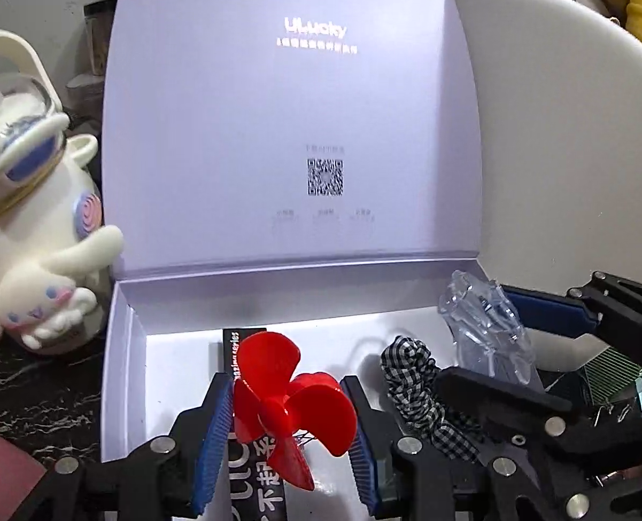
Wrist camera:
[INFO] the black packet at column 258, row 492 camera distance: 12.1cm
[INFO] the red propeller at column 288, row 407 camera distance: 9.3cm
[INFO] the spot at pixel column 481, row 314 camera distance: 13.1cm
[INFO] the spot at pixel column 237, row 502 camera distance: 11.5cm
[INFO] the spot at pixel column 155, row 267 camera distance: 14.7cm
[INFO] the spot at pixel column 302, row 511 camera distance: 13.2cm
